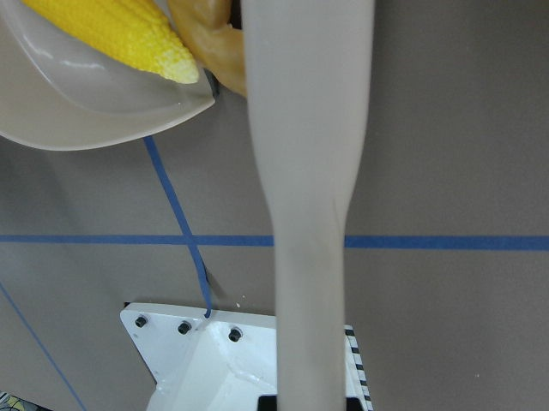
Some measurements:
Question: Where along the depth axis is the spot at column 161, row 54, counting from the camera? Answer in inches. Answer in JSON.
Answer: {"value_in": 8.7}

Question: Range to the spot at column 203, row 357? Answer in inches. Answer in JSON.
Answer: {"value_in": 14.0}

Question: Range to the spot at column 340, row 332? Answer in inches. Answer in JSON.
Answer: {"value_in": 5.1}

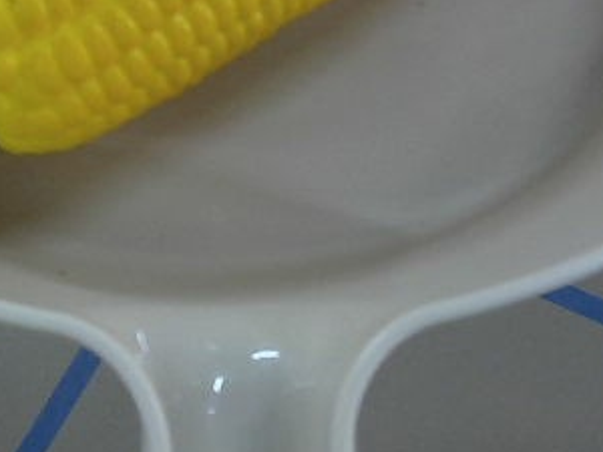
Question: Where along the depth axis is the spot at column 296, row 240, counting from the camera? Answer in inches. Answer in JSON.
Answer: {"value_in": 7.2}

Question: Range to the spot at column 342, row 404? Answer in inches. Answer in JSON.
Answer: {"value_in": 5.4}

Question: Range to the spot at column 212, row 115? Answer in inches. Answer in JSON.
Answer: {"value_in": 7.5}

